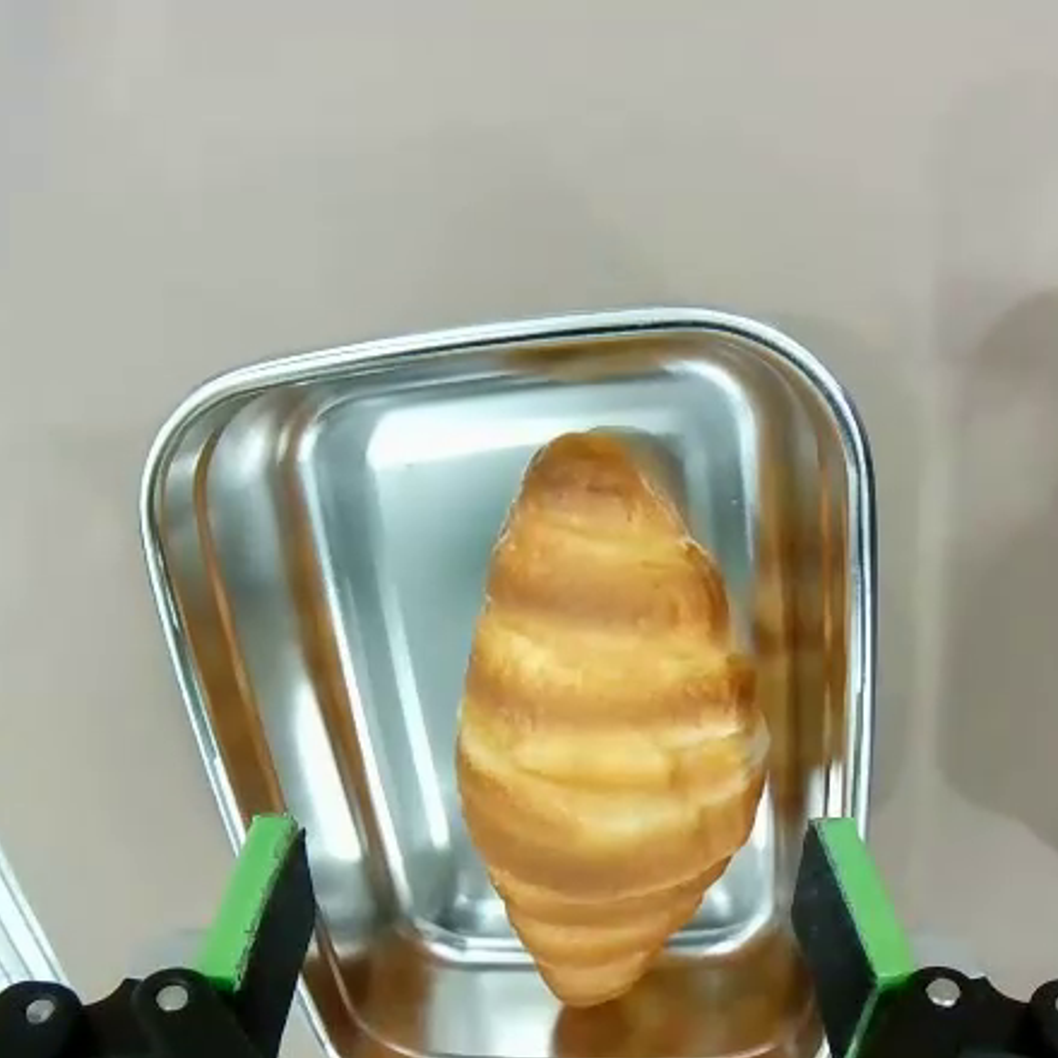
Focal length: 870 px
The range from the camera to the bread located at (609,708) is 16.5 cm.
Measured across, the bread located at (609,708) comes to 6.4 cm.
